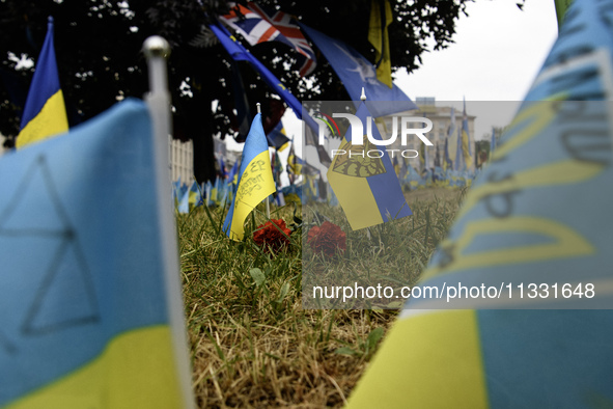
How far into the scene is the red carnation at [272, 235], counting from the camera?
approximately 100.8 cm
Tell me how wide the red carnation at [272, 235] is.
approximately 6.5 cm
